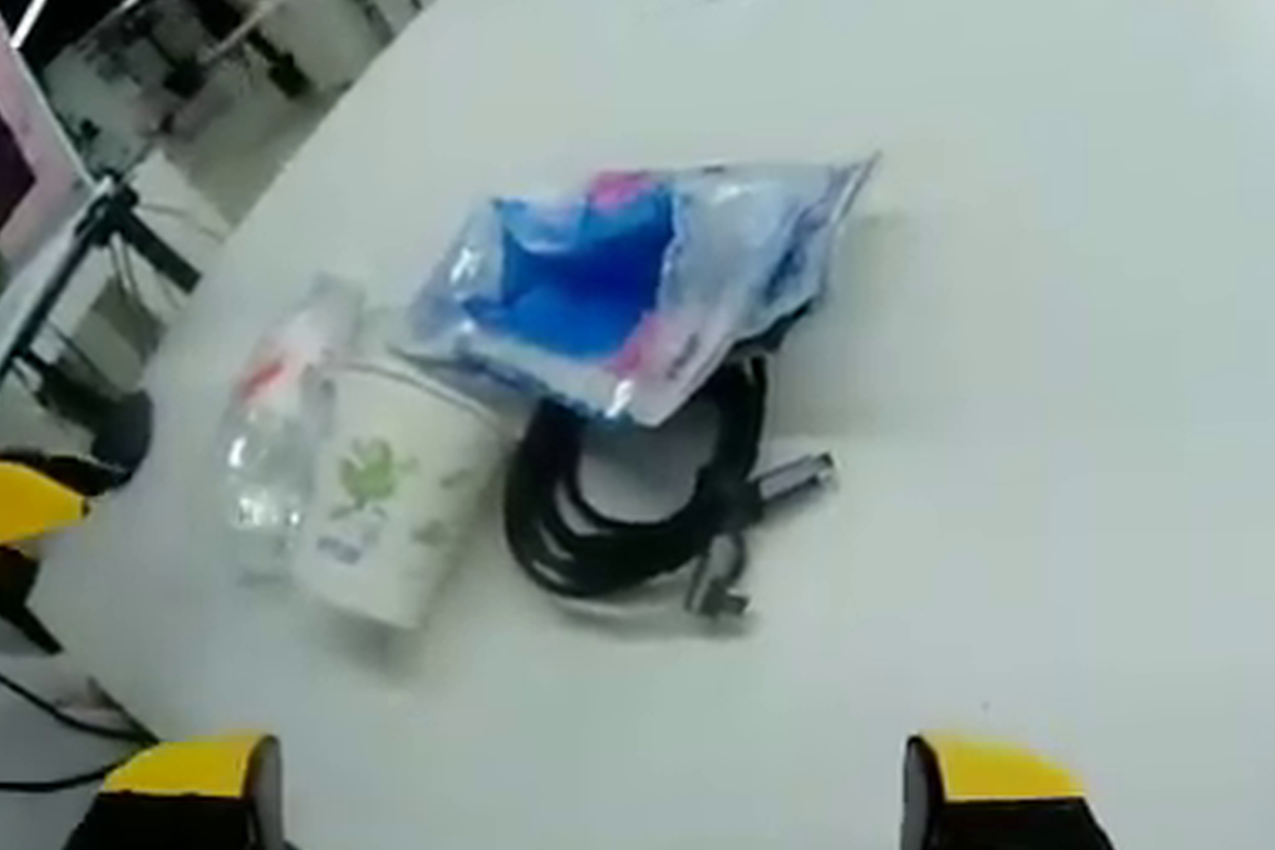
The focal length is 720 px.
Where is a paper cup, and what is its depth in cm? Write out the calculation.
Pixel: (413, 453)
Edge pixels: (333, 600), (436, 381)
Apparent span = sqrt((436 - 333)**2 + (600 - 381)**2) = 242 px
Actual span ~ 8.3 cm
Depth = focal length * actual span / apparent span = 720 * 8.3 / 242 = 24.7 cm
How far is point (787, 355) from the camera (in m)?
0.247
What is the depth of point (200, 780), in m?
0.080
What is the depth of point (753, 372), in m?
0.226
